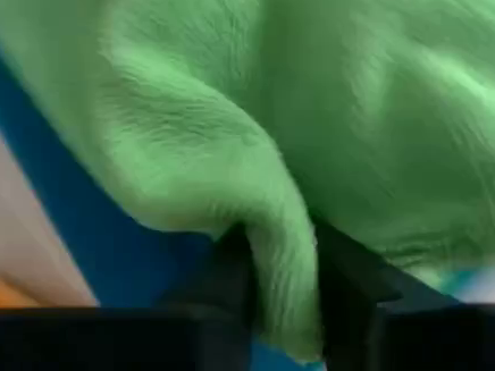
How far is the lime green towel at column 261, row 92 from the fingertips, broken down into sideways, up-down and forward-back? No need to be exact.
6 millimeters to the left / 39 millimeters up / 9 millimeters forward
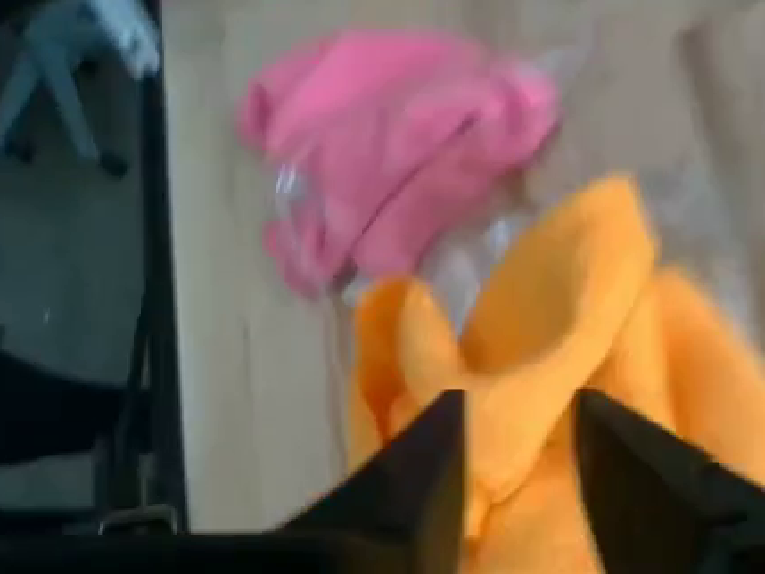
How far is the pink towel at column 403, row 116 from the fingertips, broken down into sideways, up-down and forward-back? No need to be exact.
48 millimeters to the left / 46 millimeters up / 241 millimeters forward
